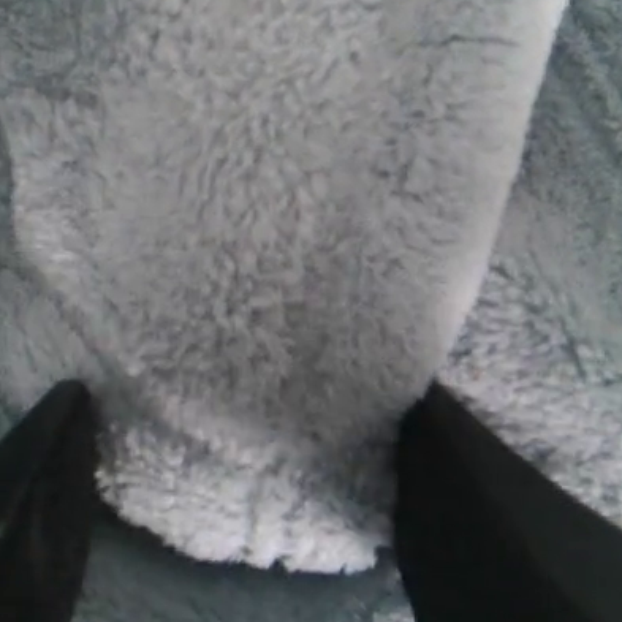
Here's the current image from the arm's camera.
Prompt: How do I reposition the tool tip sideways and up or down so it's aimed at the towel located at <246, 155> (meters)?
Response: 0.001 to the right and 0.044 up

